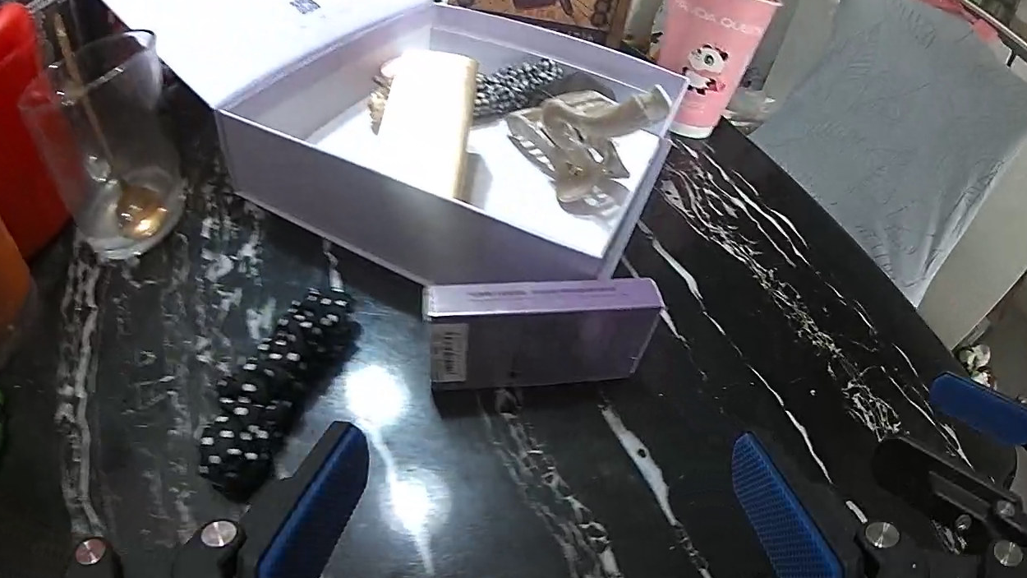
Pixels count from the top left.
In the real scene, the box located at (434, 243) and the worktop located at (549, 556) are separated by 141 mm, point to point.
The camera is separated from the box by 223 mm.
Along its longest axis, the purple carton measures 90 mm.
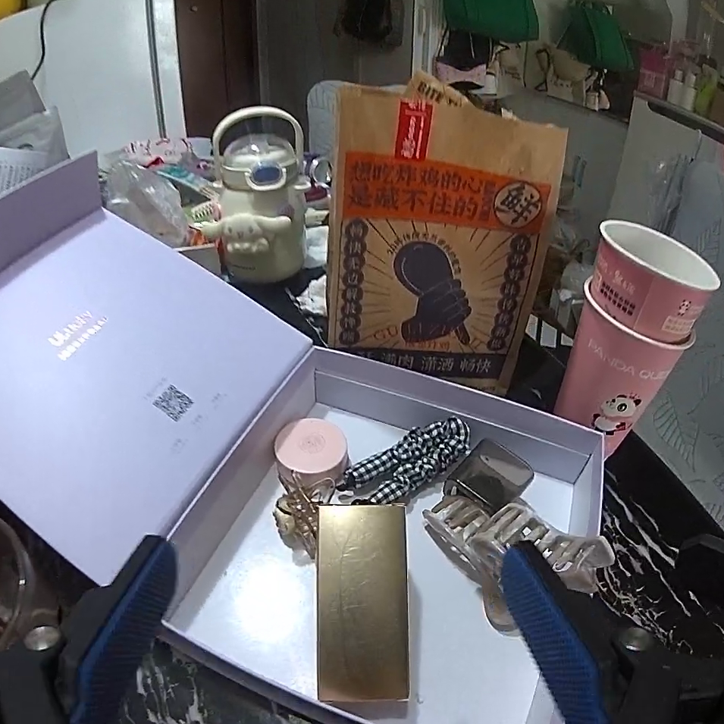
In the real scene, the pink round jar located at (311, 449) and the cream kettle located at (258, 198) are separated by 276 mm, point to point.
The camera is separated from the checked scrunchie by 316 mm.
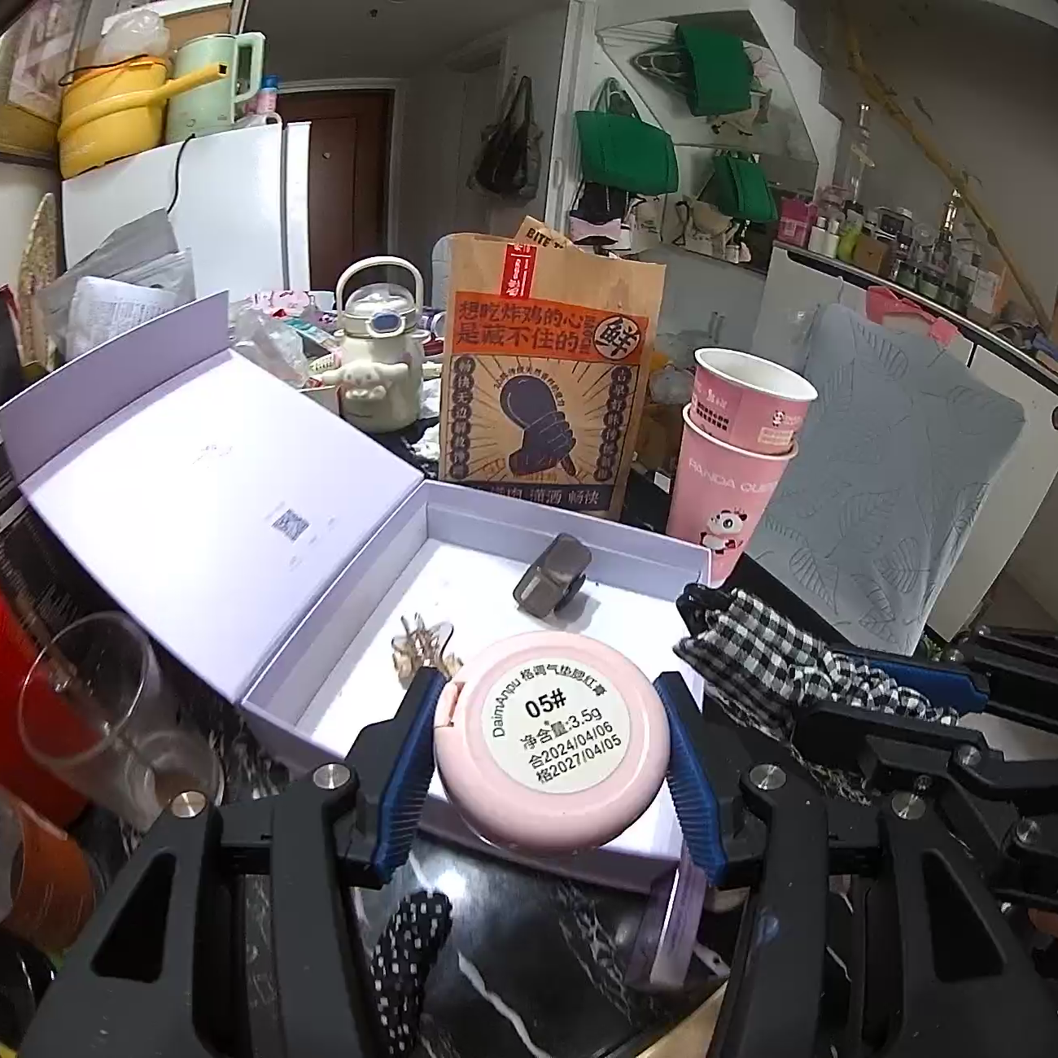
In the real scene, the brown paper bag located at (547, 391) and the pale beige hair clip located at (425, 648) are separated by 202 mm, point to point.
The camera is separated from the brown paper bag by 355 mm.
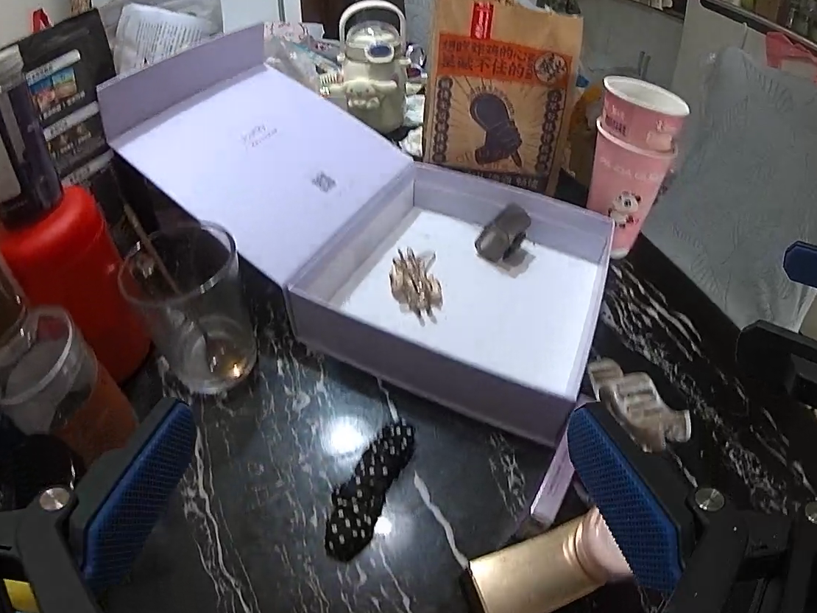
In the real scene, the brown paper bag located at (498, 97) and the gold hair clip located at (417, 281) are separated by 212 mm, point to point.
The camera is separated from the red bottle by 263 mm.
